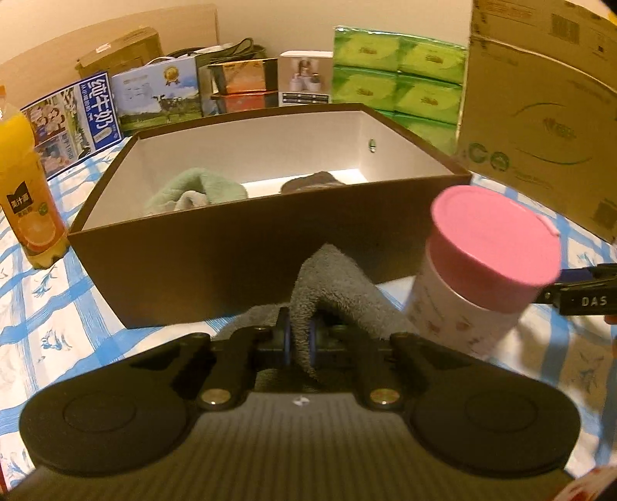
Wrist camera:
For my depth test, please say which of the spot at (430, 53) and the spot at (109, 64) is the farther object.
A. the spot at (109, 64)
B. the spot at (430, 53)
A

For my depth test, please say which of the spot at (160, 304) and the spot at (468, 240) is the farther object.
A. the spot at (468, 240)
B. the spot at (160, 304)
B

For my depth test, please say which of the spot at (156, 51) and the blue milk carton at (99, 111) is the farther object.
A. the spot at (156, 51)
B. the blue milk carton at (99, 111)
A

